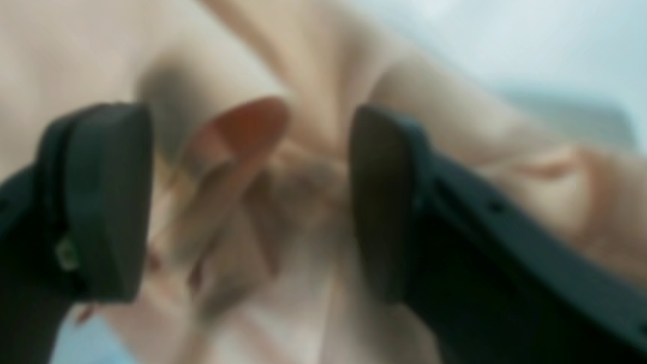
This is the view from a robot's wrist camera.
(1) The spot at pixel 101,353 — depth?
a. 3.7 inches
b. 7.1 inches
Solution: b
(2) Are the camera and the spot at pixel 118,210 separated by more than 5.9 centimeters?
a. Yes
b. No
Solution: a
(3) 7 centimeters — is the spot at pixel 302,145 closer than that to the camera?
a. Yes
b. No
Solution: b
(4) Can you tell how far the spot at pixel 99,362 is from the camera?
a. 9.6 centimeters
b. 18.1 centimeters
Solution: b
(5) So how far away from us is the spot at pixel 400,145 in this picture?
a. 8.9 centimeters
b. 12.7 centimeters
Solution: a
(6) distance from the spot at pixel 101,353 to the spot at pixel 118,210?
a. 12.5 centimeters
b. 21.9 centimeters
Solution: a
